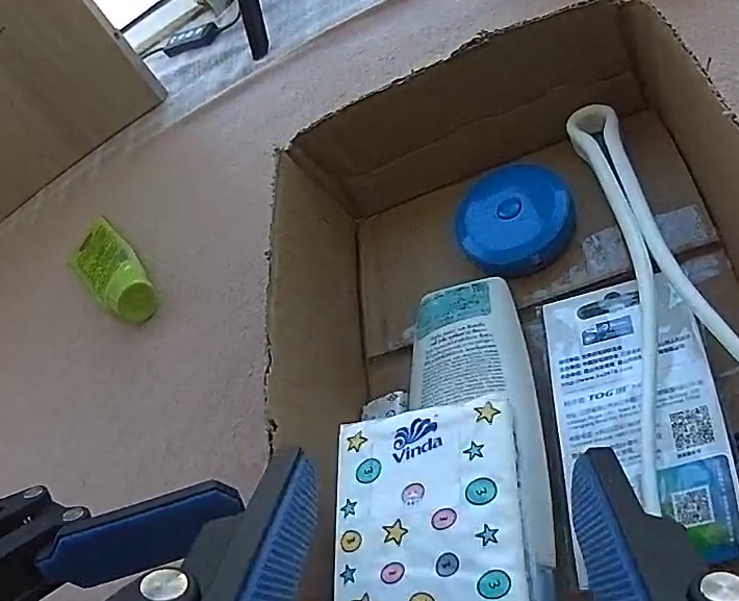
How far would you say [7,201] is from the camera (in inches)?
23.89

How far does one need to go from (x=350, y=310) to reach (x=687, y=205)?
0.15 meters

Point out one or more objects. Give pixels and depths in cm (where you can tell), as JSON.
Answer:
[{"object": "blue round lid", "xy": [514, 218], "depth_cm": 24.8}, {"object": "white looped cord", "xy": [699, 304]}, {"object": "green tube", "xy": [113, 270], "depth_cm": 39.6}, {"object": "white tube", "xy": [470, 346], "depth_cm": 22.2}, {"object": "printed card", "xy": [602, 407], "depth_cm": 19.9}, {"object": "Vinda tissue pack", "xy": [439, 544], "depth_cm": 15.5}]

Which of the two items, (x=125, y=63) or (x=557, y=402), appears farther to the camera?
(x=125, y=63)

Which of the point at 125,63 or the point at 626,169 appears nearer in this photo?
the point at 626,169

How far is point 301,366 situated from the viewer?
234 mm

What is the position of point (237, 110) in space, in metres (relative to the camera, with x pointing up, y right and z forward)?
(0.135, -0.097, 0.444)

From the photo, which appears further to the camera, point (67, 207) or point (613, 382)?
point (67, 207)

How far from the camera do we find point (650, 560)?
0.08 meters

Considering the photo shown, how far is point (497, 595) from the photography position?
141 millimetres

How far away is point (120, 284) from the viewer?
1.216ft

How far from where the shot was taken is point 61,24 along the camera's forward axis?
0.47 meters

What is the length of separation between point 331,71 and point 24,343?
12.54 inches

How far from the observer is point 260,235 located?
36.0 centimetres

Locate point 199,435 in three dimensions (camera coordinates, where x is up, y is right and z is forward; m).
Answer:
(-0.068, -0.087, 0.312)

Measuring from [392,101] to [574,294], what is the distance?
0.362 feet

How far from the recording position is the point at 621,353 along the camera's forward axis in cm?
20.8

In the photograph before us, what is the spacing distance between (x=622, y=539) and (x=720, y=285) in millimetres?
155
